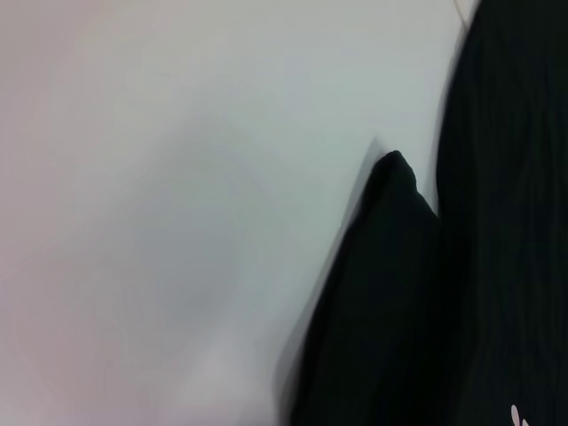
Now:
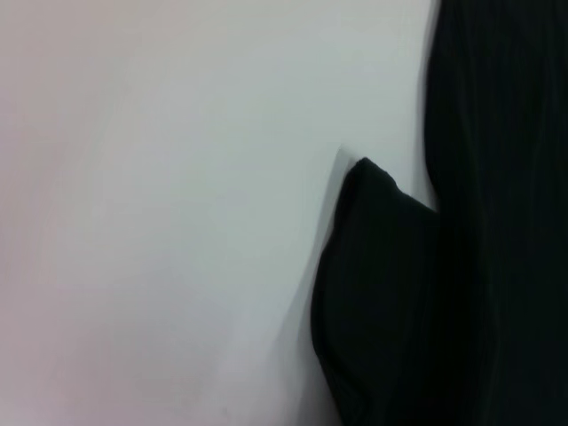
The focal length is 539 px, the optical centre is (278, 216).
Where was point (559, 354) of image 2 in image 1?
[509, 375]
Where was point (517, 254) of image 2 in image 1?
[492, 276]
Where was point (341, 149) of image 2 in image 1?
[375, 139]
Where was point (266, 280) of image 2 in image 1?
[303, 237]
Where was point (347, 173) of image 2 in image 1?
[377, 161]
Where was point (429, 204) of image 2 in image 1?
[434, 210]
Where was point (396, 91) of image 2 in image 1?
[422, 103]
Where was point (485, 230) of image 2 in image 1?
[481, 243]
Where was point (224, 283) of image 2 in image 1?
[271, 229]
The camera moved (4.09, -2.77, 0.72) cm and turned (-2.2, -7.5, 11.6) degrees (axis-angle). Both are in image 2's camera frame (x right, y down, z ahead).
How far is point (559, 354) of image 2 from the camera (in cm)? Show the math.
Match in image 1: (509, 375)
Lens distortion: small
With the camera's turn undone = (509, 375) rotated by (2.2, 7.5, -11.6) degrees = (623, 303)
Parallax in x = 623 − 559 = 64 px
Pixels from centre = 623 − 278 = 345 px
Depth = (focal length × move right − pixels from centre × move ahead) / parallax = (539 × 4.09 − 345 × 0.72) / 64 = (2204.51 − 248.4) / 64 = 1956.11 / 64 = 30.6 cm
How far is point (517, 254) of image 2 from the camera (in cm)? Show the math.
Match in image 1: (492, 276)
Lens distortion: small
With the camera's turn undone = (492, 276) rotated by (2.2, 7.5, -11.6) degrees = (584, 204)
Parallax in x = 584 − 517 = 67 px
Pixels from centre = 584 − 278 = 306 px
Depth = (focal length × move right − pixels from centre × move ahead) / parallax = (539 × 4.09 − 306 × 0.72) / 67 = (2204.51 − 220.32) / 67 = 1984.19 / 67 = 29.6 cm
